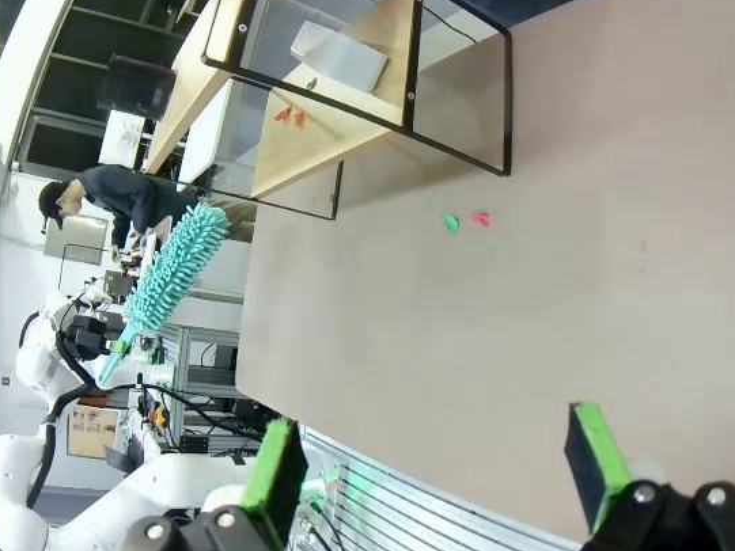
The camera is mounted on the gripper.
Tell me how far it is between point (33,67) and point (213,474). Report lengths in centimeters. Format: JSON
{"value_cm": 532.8}
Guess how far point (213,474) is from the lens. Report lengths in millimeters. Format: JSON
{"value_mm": 852}
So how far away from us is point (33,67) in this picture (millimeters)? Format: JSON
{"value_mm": 4068}
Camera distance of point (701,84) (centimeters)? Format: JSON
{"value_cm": 35.1}
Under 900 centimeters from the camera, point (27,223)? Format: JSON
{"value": true}
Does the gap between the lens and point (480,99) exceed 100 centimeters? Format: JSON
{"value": false}
